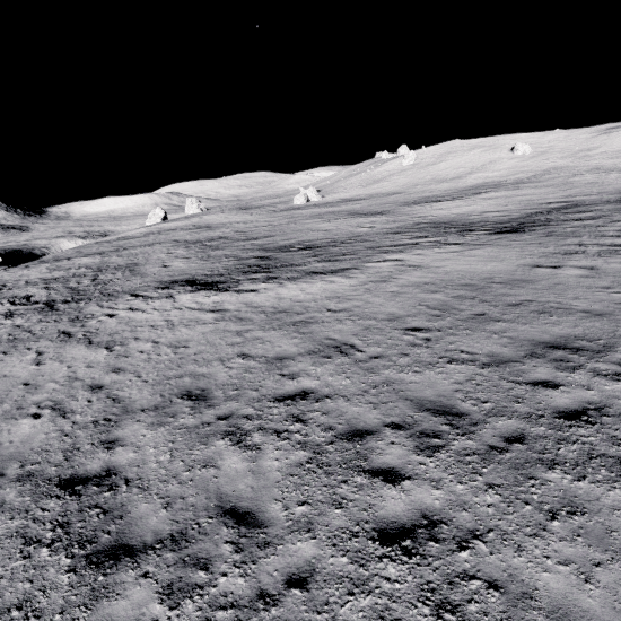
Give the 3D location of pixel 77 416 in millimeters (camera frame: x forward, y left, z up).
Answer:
(9334, 5687, -2563)

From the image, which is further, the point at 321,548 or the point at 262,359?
the point at 262,359

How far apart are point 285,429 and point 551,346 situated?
6.86 metres

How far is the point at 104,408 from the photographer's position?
9491 mm

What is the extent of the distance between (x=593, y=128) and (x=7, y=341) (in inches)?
3917

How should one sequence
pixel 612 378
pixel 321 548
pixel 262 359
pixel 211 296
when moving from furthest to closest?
pixel 211 296
pixel 262 359
pixel 612 378
pixel 321 548

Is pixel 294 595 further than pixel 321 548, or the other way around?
pixel 321 548

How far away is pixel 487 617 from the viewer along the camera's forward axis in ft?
12.8

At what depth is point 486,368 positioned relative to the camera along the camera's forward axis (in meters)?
8.32

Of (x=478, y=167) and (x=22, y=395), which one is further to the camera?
(x=478, y=167)

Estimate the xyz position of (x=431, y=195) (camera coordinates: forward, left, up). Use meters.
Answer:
(51.70, -18.00, 16.99)

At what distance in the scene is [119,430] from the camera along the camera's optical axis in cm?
842

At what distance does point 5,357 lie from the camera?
560 inches

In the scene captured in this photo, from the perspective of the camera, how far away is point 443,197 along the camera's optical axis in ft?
158

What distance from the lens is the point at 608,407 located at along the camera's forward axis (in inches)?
255

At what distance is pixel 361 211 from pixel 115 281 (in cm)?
3162

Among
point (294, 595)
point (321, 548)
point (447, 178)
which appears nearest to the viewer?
point (294, 595)

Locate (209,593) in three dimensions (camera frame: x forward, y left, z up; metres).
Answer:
(4.71, 1.23, -3.49)

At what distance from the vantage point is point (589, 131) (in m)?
69.0

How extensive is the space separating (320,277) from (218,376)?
9.89 metres

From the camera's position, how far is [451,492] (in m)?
5.40

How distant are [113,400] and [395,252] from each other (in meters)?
17.0

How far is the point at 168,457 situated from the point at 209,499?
5.26 ft
